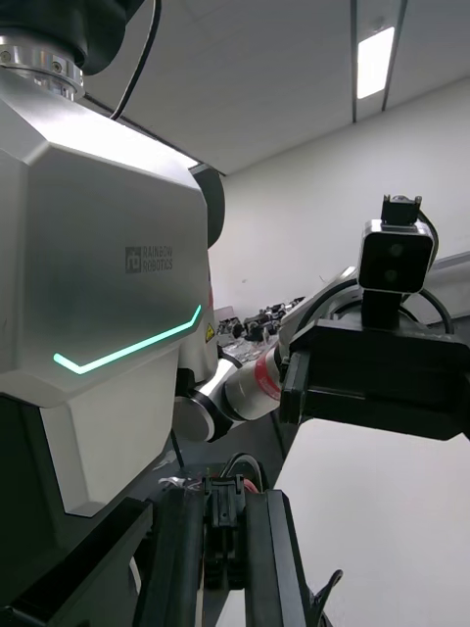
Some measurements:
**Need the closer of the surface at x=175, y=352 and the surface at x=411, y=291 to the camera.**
surface at x=411, y=291

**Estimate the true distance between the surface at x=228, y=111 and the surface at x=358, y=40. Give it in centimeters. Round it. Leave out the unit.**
117

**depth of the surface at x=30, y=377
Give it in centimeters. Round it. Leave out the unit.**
17

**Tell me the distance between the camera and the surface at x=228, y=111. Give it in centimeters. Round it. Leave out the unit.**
348

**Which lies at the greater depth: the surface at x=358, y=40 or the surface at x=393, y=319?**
surface at x=358, y=40

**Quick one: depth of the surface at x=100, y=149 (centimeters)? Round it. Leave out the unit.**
21

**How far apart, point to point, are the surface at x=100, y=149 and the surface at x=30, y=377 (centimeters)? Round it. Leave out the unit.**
12

